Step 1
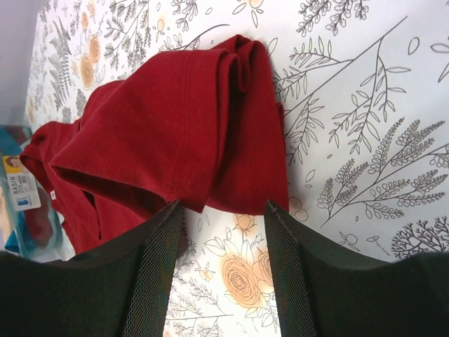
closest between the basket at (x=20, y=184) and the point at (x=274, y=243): The point at (x=274, y=243).
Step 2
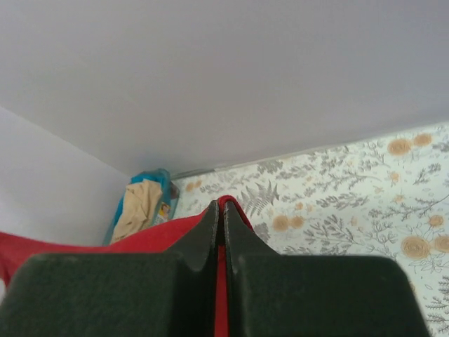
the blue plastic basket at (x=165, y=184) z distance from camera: 877 mm.
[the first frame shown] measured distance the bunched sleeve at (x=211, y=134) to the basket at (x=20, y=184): 623 mm.
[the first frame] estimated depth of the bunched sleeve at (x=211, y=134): 149 mm.
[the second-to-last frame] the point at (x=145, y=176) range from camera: 147 mm.
